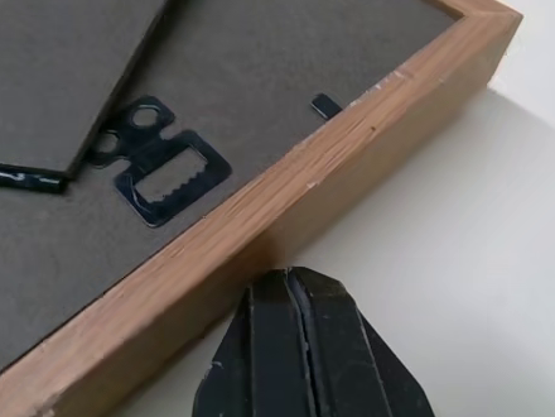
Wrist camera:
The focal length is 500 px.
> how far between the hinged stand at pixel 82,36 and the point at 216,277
Around 0.073 metres.
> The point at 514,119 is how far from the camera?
Around 0.135 metres.
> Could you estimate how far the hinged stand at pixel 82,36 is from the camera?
Around 0.119 metres.
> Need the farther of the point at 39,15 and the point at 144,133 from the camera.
The point at 39,15.
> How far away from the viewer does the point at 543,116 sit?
Around 0.135 metres.
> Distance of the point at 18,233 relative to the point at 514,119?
Around 0.122 metres.
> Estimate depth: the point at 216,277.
Around 0.084 metres.
